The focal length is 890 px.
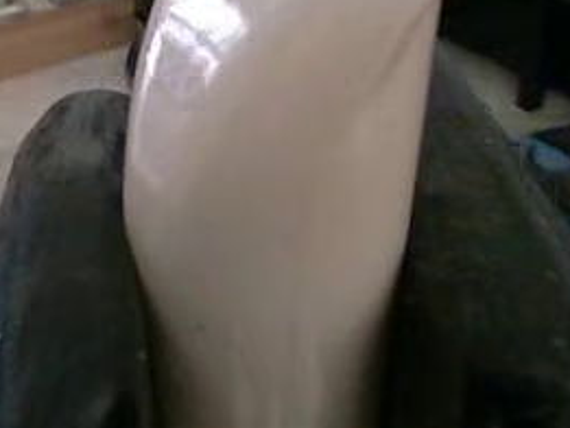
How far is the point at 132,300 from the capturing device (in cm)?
6.7

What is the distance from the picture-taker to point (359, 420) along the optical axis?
0.08 meters

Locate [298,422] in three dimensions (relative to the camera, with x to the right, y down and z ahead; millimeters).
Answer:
(1, 16, 73)

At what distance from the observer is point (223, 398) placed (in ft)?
0.23

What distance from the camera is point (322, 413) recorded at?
0.07 metres

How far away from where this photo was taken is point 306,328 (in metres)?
0.07

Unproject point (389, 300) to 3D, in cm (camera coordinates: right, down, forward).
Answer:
(0.8, 0.6, 7.0)

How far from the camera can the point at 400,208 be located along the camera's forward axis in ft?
0.21

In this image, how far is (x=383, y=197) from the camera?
63 mm

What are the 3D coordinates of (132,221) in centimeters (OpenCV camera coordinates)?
(-1.2, 0.1, 6.8)

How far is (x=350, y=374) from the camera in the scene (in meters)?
0.07

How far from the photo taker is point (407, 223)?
6.8 centimetres
